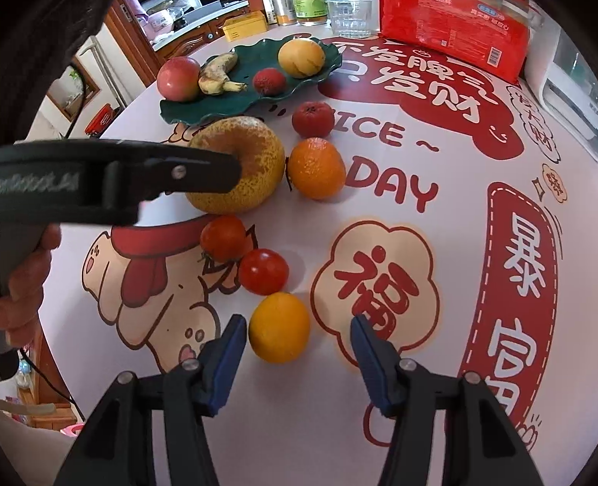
The segment joining the surface at (x=410, y=92) and the surface at (x=252, y=98) has a length of 18 centimeters.
The distance separating the surface at (x=348, y=444) and the surface at (x=298, y=166) is roughly 17 centimeters.
Measured from the camera, the farther of the surface at (x=348, y=444) and the surface at (x=410, y=92) is the surface at (x=410, y=92).
The range from the camera to the surface at (x=137, y=283) is 16 centimeters.
